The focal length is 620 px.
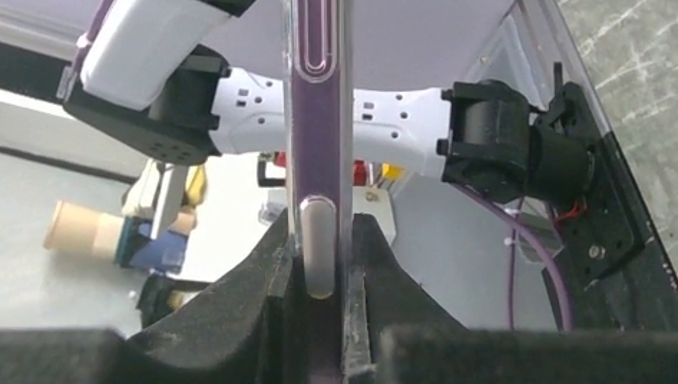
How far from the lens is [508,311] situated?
625mm

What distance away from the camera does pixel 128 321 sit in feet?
9.735

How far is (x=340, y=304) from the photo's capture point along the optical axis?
0.360 ft

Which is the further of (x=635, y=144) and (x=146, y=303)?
(x=146, y=303)

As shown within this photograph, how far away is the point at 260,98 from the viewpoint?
50.6 cm

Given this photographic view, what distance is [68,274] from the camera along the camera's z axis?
3004 millimetres

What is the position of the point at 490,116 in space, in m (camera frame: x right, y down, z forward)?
(0.123, -0.061, 0.495)

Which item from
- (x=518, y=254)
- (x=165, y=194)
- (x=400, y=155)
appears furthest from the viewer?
(x=165, y=194)

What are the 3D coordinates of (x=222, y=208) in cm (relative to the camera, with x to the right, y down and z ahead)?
(-57.9, 7.7, 315.3)

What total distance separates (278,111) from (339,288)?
407mm

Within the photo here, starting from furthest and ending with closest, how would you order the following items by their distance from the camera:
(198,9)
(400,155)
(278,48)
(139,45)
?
(278,48), (400,155), (139,45), (198,9)

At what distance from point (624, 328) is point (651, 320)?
2.4 centimetres

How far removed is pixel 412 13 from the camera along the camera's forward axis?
768mm

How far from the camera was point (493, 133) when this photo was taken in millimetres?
491

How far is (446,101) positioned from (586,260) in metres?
0.180

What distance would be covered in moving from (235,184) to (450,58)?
2.501 m

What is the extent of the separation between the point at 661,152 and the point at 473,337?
51.3 cm

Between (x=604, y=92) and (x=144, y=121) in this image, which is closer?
(x=144, y=121)

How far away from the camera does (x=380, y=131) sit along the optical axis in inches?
19.70

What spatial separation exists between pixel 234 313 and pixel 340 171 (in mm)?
27

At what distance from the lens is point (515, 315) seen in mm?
611

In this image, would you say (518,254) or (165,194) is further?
(165,194)

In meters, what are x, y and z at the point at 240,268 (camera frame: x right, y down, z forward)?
(-0.016, 0.013, 0.105)
